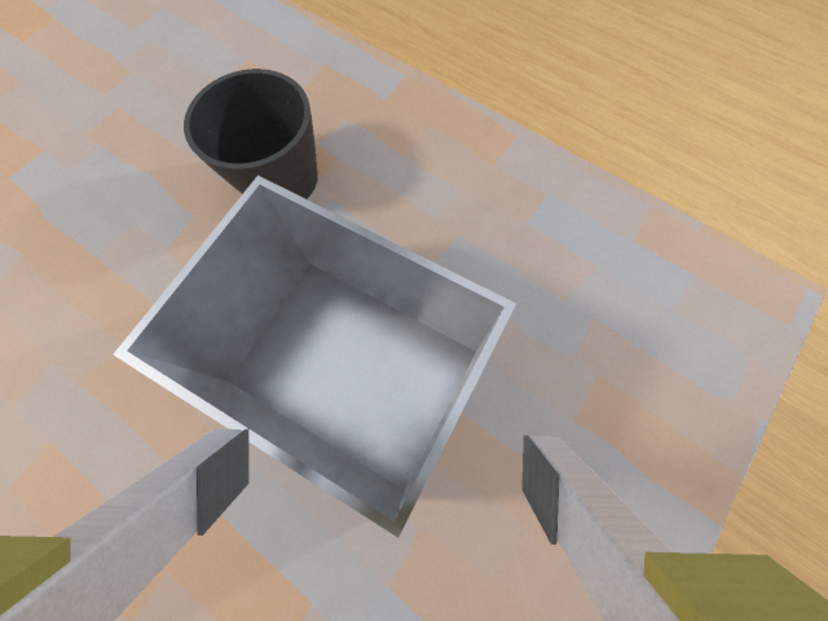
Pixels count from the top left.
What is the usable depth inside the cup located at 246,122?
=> ~6.7 centimeters
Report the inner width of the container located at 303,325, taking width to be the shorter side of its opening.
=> ~10.5 centimeters
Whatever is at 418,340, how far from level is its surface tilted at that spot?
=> ~0°
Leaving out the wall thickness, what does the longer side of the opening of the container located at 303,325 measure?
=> ~14.6 centimeters
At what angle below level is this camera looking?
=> ~72°
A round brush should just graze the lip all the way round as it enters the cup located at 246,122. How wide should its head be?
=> ~8.0 centimeters
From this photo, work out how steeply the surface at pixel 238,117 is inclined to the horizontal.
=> ~80°
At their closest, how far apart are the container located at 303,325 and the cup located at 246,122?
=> ~4.0 centimeters
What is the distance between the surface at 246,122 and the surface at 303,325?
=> ~17.4 centimeters
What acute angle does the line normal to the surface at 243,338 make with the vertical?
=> ~90°
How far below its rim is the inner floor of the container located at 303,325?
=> ~10.0 centimeters
